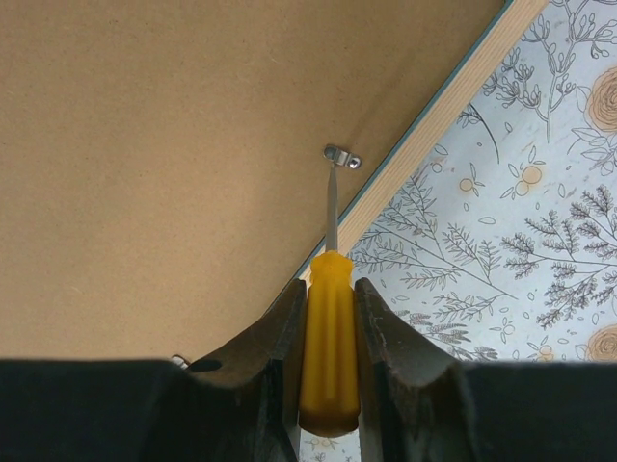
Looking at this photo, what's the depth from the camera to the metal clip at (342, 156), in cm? About 23.7 cm
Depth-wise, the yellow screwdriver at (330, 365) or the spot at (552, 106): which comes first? The yellow screwdriver at (330, 365)
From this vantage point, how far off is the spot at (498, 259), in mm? About 272 mm
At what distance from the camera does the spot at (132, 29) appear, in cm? About 21.6 cm
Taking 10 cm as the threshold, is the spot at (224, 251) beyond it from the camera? Yep
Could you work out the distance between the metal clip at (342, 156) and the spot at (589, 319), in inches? About 8.7 in
